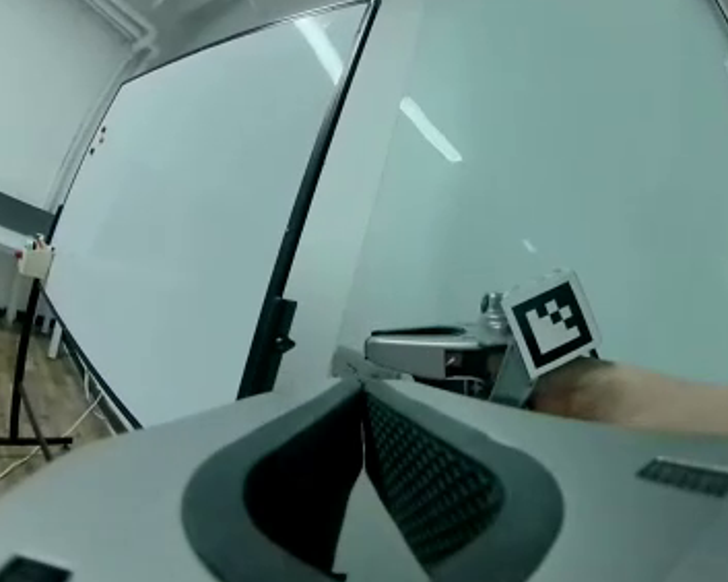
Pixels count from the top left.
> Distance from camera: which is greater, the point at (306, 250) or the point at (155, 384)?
the point at (306, 250)
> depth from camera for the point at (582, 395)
24.7 cm
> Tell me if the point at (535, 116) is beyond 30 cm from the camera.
yes
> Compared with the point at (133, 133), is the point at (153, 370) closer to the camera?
yes
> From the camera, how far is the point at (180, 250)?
50.4 cm
